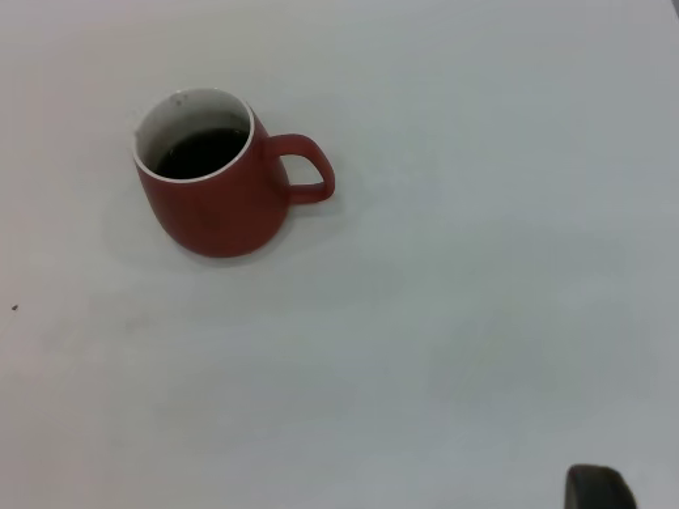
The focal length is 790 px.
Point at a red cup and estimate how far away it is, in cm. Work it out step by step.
Position in the image: (228, 211)
Edge pixels: (174, 94), (274, 233)
Size in pixels = √((274 - 174)² + (233 - 94)²) = 171 px
Actual size ≈ 11.2 cm
Depth = focal length × actual size / size in pixels = 790 × 11.2 / 171 = 51.7 cm
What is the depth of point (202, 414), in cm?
50.0
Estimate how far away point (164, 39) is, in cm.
66.1
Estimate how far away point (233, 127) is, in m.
0.55
